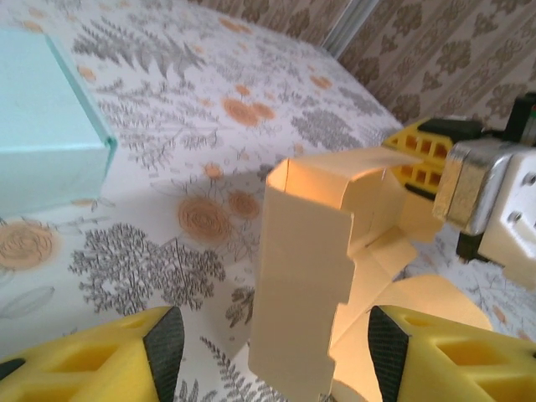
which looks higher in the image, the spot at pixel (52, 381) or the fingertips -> In the image, the fingertips appear higher than the spot at pixel (52, 381).
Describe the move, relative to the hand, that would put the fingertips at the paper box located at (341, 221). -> It's 2.4 centimeters to the right, 1.3 centimeters up and 3.5 centimeters forward.
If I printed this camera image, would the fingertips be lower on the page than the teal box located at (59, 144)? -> Yes.
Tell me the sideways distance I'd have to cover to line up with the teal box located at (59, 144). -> Probably 10.3 centimeters to the left.
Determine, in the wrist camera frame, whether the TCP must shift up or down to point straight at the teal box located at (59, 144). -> Up, toward the teal box located at (59, 144).
